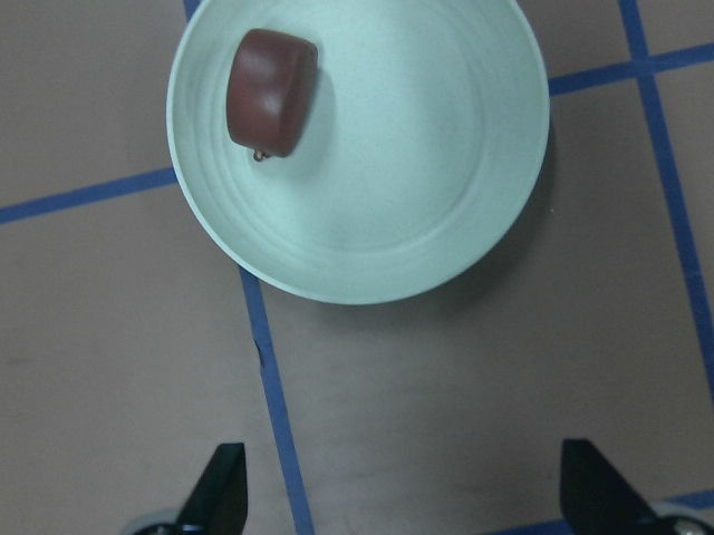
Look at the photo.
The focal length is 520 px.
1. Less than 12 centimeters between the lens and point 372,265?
nope
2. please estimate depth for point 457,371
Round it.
29 centimeters
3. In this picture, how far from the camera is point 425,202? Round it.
29 centimeters
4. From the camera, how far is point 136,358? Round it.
30 centimeters
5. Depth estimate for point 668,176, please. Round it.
28 centimeters
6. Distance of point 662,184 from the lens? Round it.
28 centimeters
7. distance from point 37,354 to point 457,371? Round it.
24 centimeters
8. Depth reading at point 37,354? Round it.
30 centimeters
